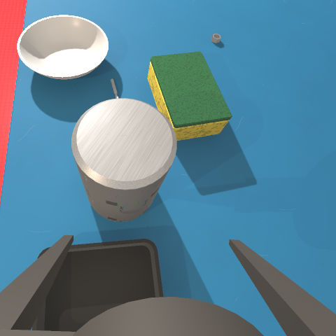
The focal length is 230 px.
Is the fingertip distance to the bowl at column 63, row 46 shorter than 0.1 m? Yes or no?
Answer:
No.
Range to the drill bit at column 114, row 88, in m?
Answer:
0.315
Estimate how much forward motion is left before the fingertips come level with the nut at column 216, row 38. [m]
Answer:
0.258
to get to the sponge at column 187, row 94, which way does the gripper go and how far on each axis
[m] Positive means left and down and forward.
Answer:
-0.049, -0.110, 0.143
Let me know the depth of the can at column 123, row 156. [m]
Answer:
0.154
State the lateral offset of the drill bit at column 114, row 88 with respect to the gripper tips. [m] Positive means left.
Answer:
0.042
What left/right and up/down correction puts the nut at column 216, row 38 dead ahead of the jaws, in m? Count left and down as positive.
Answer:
-0.112, -0.207
